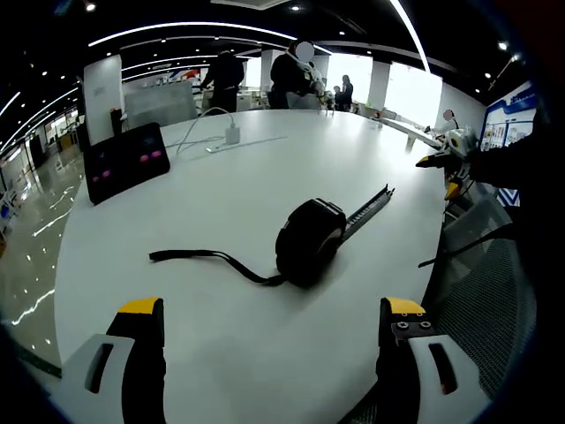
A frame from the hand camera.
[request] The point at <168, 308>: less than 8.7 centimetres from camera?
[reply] no
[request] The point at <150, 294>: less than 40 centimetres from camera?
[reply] yes
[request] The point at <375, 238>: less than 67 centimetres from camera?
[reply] yes
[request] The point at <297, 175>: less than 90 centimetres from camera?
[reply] yes
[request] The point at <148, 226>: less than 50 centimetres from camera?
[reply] yes
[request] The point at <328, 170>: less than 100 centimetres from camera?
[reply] yes
